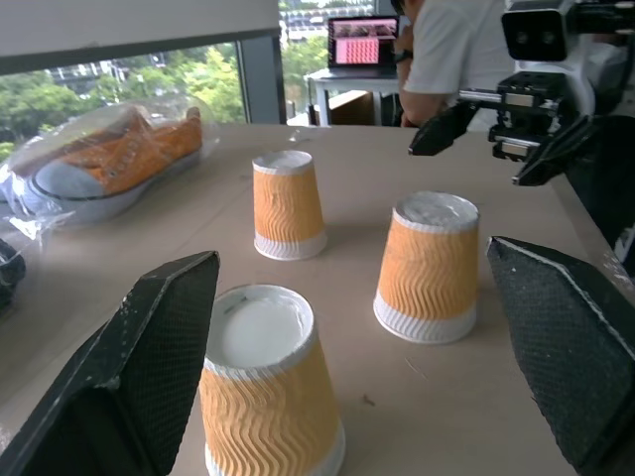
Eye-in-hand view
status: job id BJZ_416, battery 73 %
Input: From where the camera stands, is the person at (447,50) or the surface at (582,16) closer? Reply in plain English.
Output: The surface at (582,16), it seems.
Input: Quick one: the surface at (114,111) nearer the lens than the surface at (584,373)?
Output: No.
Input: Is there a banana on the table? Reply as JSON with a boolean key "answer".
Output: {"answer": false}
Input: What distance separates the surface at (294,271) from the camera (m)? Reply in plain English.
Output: About 0.343 m.
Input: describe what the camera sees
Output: Three upside-down paper cups stand on a table between dark gripper fingers, with a shoe in a clear plastic bag, another robot gripper, a person and a laptop further back by the windows.
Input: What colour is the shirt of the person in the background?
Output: The shirt is white.
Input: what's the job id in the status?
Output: The job id is BJZ_416.
